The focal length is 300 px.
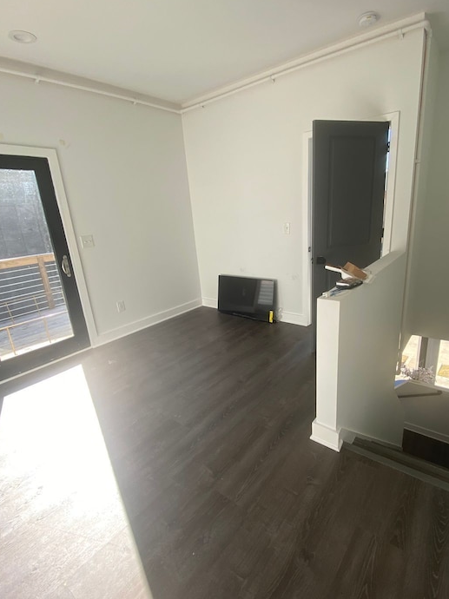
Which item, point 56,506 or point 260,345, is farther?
point 260,345

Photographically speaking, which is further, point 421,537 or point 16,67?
point 16,67

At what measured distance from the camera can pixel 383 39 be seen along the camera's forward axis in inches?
93.1

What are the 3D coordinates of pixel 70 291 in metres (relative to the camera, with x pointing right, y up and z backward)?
(-1.62, 0.08, -3.29)

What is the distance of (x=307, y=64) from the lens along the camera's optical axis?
278cm

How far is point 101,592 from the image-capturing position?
1.24m

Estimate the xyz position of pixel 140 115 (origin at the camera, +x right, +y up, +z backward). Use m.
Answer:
(-0.97, 2.16, -3.59)

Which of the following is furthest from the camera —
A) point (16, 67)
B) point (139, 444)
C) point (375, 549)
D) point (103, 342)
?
point (103, 342)

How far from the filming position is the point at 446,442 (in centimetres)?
368

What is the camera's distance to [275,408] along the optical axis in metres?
2.20

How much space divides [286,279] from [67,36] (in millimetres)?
2923

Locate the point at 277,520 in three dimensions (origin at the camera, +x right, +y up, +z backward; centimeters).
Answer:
(26, -107, -140)

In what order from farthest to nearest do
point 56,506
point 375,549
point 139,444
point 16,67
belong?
point 16,67 > point 139,444 > point 56,506 > point 375,549

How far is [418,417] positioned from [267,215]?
3566 millimetres

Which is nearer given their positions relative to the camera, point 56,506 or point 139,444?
point 56,506

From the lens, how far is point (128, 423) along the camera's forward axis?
223cm

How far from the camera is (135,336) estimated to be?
3.78m

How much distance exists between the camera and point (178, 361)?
3.06 m

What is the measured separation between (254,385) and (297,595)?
4.77ft

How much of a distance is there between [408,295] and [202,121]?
3265 millimetres

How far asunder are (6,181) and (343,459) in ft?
11.5

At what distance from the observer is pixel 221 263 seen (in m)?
4.30

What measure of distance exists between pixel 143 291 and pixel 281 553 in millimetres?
3196
